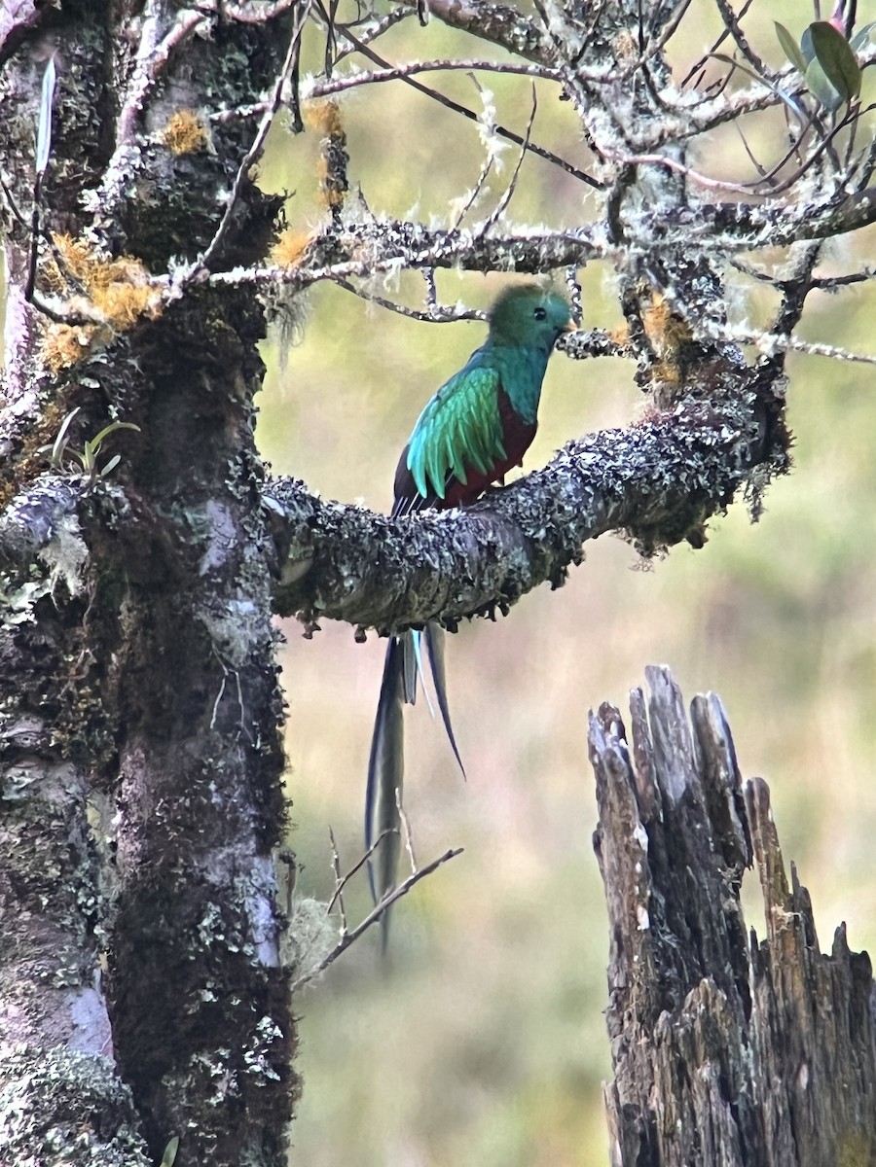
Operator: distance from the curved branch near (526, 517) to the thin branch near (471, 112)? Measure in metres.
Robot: about 0.43 m
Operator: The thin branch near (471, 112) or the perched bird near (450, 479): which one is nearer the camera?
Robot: the thin branch
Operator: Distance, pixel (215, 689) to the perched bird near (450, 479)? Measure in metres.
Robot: about 0.90 m
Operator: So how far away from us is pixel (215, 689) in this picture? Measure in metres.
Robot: about 1.67 m
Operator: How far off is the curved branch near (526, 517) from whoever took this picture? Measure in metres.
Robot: about 2.07 m
